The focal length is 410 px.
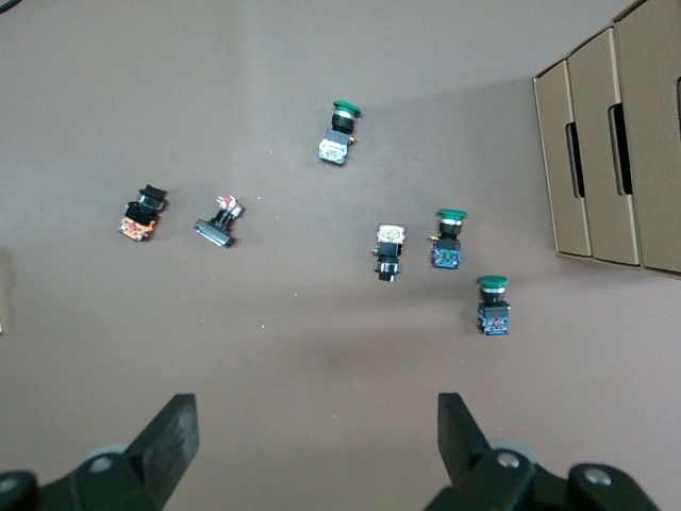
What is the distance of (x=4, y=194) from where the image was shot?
585 mm

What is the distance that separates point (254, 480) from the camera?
62.0 cm

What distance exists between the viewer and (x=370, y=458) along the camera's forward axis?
61.1 centimetres

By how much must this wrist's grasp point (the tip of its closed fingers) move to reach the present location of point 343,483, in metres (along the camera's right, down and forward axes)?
(0.011, 0.282, 0.453)

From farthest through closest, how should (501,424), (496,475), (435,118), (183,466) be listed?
(501,424) → (435,118) → (183,466) → (496,475)

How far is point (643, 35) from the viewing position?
0.354 m

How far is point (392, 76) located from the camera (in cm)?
55.6

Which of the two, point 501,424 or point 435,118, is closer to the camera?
point 435,118

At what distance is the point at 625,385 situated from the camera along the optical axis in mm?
591

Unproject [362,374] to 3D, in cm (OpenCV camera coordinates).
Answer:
(2.8, 17.0, 59.9)

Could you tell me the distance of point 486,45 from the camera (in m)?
0.549

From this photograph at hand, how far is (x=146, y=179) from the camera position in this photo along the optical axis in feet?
1.896

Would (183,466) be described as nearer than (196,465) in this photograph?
Yes

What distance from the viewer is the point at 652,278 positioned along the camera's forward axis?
0.575 metres

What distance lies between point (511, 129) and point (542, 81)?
0.068 m

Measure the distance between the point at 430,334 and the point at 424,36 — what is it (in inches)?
16.14

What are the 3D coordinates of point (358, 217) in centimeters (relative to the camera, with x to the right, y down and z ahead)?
(2.1, -5.5, 57.6)

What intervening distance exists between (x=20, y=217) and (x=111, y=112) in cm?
20.3

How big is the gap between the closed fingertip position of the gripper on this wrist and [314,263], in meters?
0.425

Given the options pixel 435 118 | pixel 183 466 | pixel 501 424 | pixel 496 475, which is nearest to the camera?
pixel 496 475

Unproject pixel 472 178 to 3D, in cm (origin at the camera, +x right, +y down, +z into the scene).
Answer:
(17.9, -10.9, 56.7)

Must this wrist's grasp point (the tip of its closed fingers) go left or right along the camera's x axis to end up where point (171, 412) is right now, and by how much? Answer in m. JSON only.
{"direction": "left", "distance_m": 0.045}

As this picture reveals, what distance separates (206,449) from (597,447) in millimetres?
580

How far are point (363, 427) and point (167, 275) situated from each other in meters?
0.362

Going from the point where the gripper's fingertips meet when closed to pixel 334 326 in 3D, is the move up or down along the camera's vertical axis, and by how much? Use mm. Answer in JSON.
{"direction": "down", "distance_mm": 39}

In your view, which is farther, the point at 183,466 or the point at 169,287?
the point at 169,287

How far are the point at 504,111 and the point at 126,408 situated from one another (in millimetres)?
695
